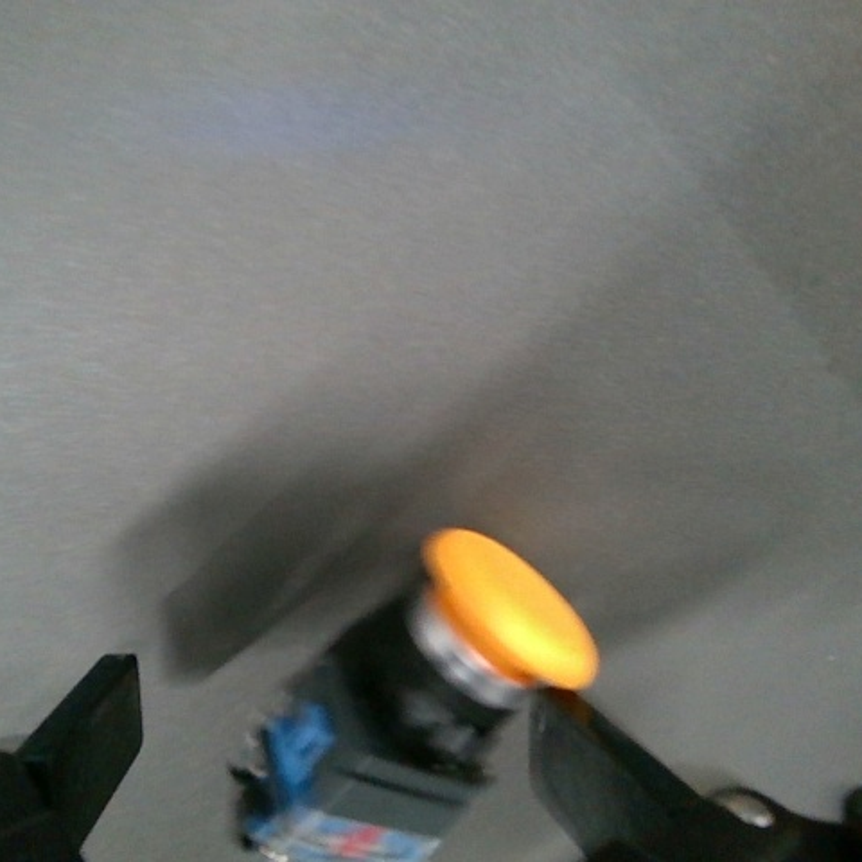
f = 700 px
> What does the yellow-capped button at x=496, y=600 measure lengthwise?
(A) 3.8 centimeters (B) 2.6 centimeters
A
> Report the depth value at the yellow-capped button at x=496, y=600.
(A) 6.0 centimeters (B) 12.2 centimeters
B
